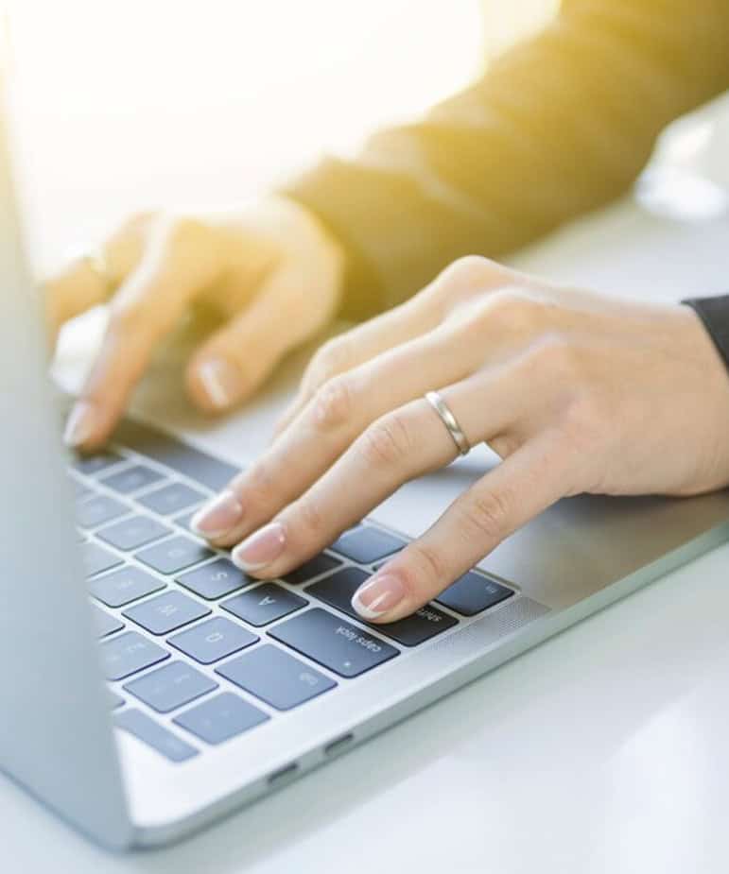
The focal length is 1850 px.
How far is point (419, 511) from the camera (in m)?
0.52
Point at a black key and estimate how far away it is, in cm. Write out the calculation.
Position in the image: (393, 630)
Edges: (314, 583), (444, 630)
Size in the image = sqrt((444 - 314)**2 + (630 - 583)**2) = 138 px
True size ~ 3.5 cm
Depth = focal length * true size / size in the image = 1850 * 3.5 / 138 = 46.9 cm
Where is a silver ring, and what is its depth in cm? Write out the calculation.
Position in the image: (449, 421)
Edges: (429, 391), (468, 453)
Size in the image = sqrt((468 - 429)**2 + (453 - 391)**2) = 73 px
True size ~ 2.0 cm
Depth = focal length * true size / size in the image = 1850 * 2.0 / 73 = 50.7 cm
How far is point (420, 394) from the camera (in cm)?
51.9
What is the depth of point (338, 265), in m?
0.70
